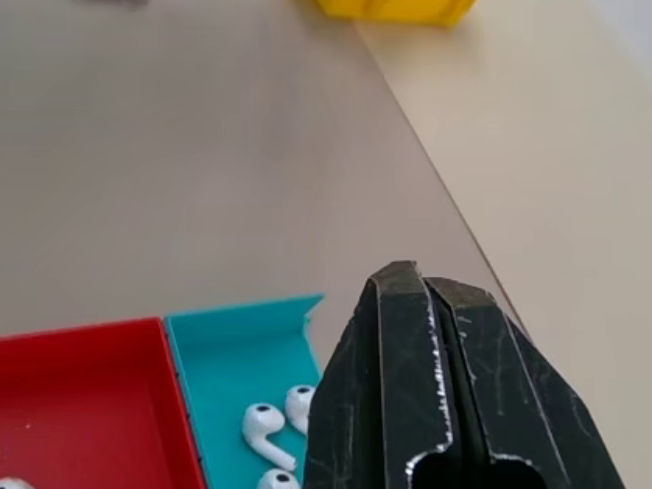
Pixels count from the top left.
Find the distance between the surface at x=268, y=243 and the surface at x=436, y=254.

106 mm

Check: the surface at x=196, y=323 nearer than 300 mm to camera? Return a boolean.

true

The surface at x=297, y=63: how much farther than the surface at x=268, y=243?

98 mm

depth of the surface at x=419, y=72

471 mm

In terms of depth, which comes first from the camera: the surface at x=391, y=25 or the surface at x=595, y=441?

the surface at x=595, y=441

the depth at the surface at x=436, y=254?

365 mm

